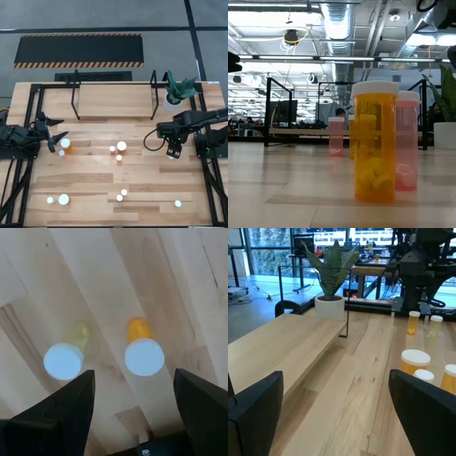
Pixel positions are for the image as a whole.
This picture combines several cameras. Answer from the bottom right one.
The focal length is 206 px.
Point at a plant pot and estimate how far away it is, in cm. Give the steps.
Location: (328, 305)
Endpoints: (315, 308), (344, 308)
Size in the image = 344 - 315 = 29 px
True size ≈ 9.1 cm
Distance from the camera = focal length × true size / size in the image = 206 × 9.1 / 29 = 64.6 cm
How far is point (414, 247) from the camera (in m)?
0.49
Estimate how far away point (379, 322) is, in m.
0.66
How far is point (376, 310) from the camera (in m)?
0.75
